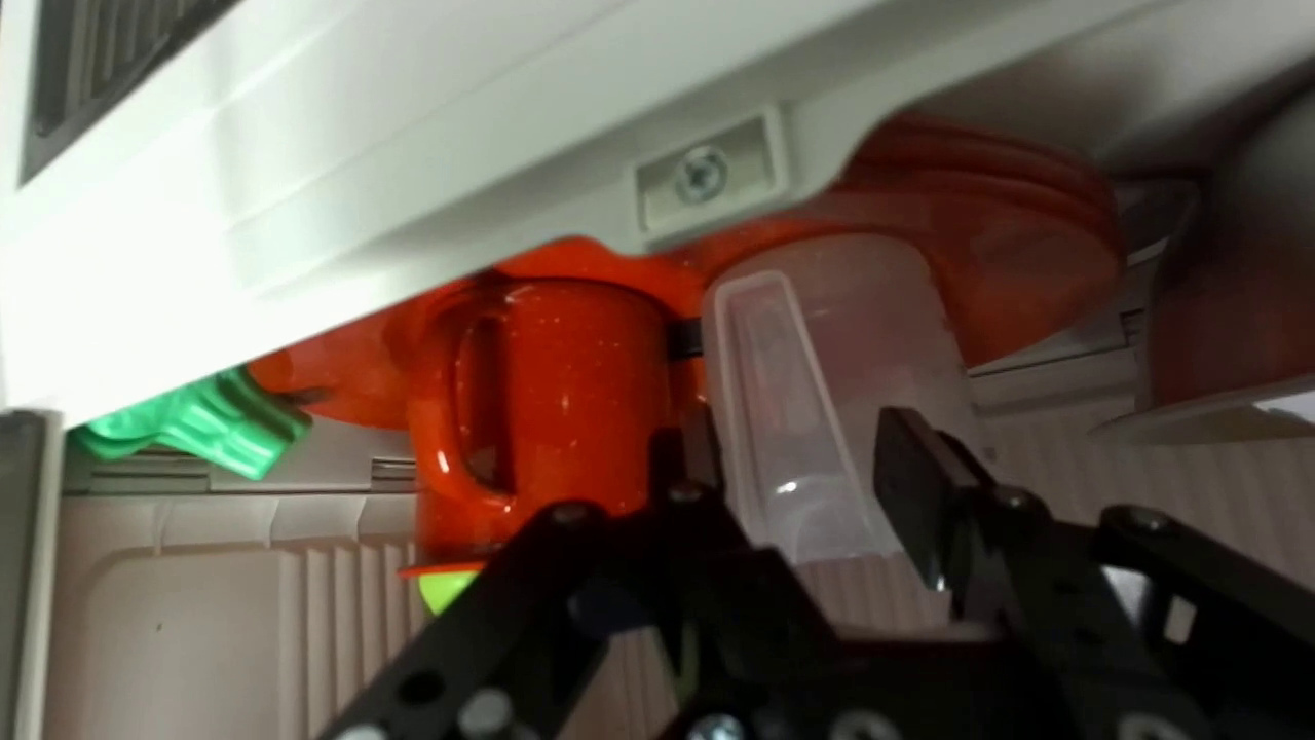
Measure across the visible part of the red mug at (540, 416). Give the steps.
Real size ≈ 7.4 cm
Edge pixels: (409, 426), (669, 407)
Size in the image = sqrt((669 - 409)^2 + (426 - 407)^2) = 261 px
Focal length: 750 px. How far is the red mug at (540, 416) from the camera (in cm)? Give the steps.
Distance from the camera = focal length * real size / size in the image = 750 * 7.4 / 261 = 21.3 cm
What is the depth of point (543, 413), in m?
0.201
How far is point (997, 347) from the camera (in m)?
0.265
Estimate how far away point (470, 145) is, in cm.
10.2
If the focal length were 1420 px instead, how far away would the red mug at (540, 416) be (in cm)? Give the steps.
Distance from the camera = focal length * real size / size in the image = 1420 * 7.4 / 261 = 40.3 cm
